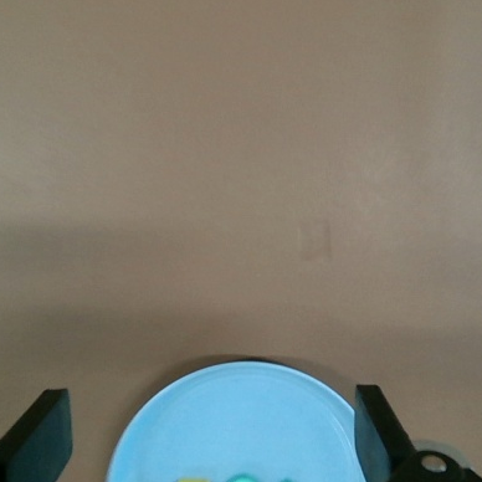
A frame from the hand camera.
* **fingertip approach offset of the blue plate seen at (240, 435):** 186 millimetres
